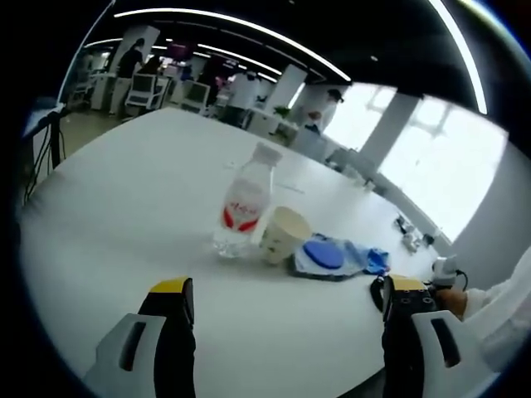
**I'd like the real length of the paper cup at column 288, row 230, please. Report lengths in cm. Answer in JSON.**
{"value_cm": 8.6}

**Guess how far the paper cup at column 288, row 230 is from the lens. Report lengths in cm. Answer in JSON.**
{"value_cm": 25.5}

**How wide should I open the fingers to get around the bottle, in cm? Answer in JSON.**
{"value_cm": 5.0}

